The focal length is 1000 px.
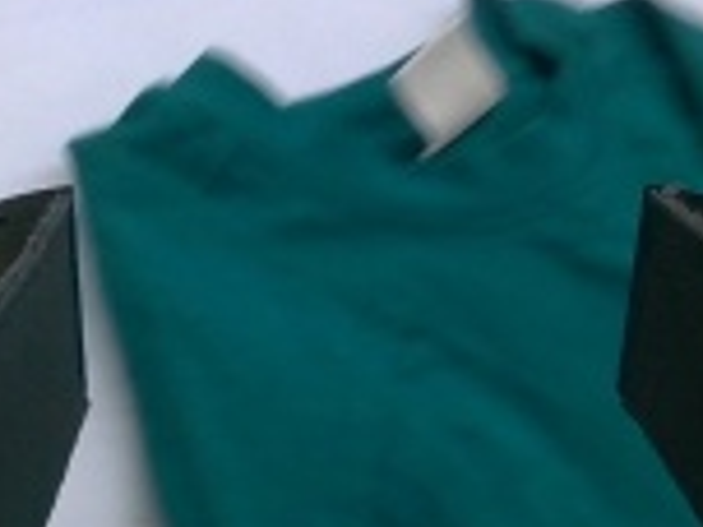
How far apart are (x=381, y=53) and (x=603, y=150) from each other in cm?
6.8

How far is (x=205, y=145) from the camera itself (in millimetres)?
223

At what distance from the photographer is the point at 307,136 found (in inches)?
9.42

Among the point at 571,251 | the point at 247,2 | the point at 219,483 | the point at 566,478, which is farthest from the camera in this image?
the point at 247,2

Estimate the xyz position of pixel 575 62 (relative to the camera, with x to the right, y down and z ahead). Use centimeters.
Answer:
(6.3, -5.8, 29.3)

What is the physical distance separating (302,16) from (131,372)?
148mm

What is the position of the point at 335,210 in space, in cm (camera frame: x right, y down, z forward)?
(-0.4, -1.2, 22.8)

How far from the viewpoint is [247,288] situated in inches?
7.84

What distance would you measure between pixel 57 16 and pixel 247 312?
117mm

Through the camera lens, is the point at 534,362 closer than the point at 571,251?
Yes

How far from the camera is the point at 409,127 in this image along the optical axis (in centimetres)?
25.6

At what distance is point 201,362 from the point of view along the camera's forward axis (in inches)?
7.16

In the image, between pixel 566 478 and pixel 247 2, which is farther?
pixel 247 2

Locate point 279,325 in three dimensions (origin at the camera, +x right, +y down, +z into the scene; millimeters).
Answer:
(-14, 12, 195)

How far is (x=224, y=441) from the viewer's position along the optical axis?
0.565 ft

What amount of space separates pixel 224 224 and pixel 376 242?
0.036m

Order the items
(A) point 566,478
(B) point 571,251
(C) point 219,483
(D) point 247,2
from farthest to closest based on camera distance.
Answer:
(D) point 247,2
(B) point 571,251
(A) point 566,478
(C) point 219,483

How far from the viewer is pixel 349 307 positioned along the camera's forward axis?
208mm

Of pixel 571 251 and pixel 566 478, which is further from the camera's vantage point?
pixel 571 251

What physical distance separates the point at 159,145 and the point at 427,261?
65 millimetres

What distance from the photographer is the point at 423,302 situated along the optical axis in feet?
0.716

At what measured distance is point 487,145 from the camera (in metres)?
0.258

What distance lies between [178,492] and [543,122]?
152 mm
